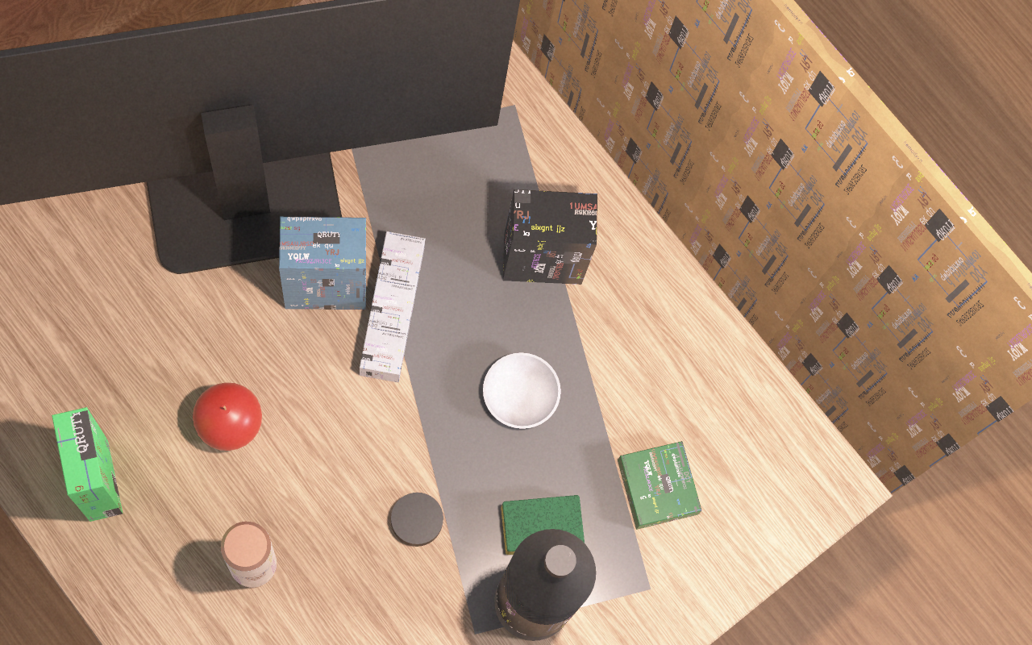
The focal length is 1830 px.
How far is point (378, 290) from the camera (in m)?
2.13
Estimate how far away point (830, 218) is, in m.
2.19
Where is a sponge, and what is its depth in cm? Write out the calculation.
Location: (539, 518)
Endpoints: (503, 528), (581, 520)
Size in pixels = √((581 - 503)² + (528 - 520)²) = 78 px
True size ≈ 8.9 cm
Depth = focal length × true size / size in pixels = 1830 × 8.9 / 78 = 208.8 cm
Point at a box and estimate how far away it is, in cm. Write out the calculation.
Location: (323, 263)
Endpoints: (279, 263), (365, 263)
Size in pixels = 365 - 279 = 86 px
True size ≈ 9.4 cm
Depth = focal length × true size / size in pixels = 1830 × 9.4 / 86 = 200.0 cm
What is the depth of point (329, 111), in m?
1.98
